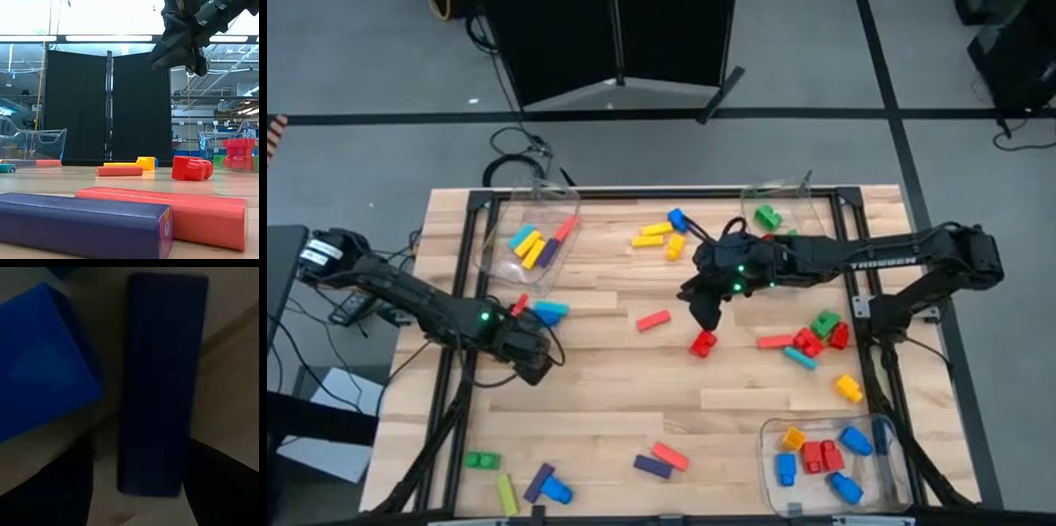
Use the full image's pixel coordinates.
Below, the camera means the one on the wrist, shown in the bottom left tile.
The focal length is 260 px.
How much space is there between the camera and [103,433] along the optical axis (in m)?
0.103

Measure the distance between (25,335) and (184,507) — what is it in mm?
99

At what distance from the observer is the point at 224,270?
0.088m

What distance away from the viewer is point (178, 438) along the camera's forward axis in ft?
0.277

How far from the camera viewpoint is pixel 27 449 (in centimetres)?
10.4

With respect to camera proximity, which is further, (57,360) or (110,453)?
(110,453)

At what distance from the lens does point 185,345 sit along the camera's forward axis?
76mm

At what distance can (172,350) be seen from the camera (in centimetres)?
7.6

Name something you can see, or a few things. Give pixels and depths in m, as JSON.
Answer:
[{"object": "blue brick", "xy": [10, 368], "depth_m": 0.063}]

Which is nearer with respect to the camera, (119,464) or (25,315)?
(25,315)

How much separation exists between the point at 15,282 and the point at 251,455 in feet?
0.367

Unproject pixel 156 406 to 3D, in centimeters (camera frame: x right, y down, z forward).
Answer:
(0.8, 0.3, 8.1)

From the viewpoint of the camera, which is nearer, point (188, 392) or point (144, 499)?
point (188, 392)

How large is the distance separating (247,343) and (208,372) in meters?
0.017

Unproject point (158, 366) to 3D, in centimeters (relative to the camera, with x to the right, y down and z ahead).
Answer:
(0.8, -0.9, 7.7)

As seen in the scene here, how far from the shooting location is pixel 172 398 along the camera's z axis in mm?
80

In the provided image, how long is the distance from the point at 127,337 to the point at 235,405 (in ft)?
0.177

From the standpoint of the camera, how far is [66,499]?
0.063m
